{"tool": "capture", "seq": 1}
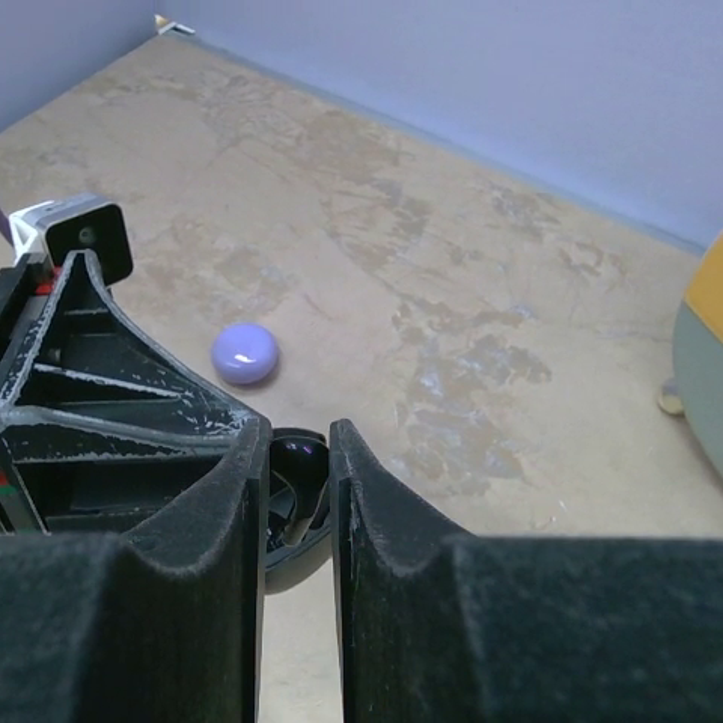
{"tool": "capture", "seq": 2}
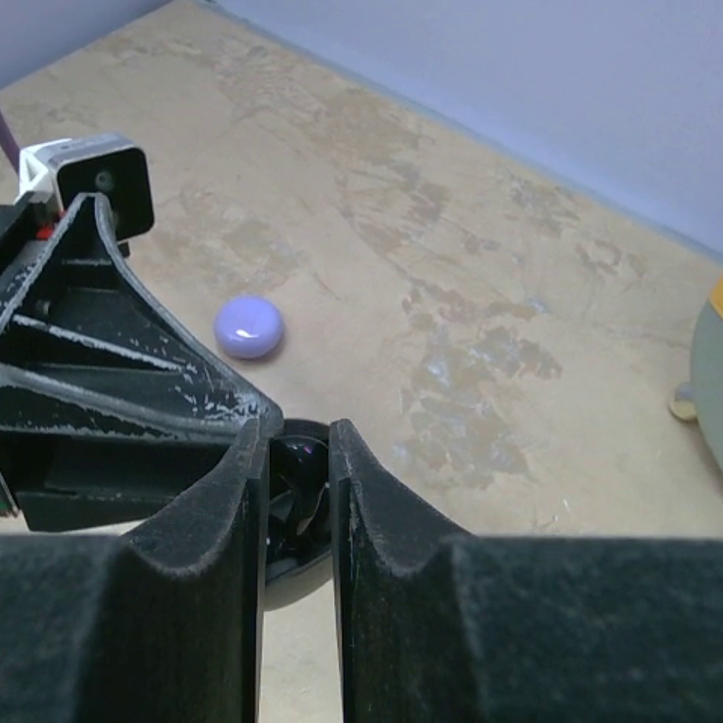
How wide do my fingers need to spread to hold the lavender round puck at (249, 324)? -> about 4.9cm
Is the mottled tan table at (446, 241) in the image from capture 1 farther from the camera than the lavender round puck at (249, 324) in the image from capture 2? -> yes
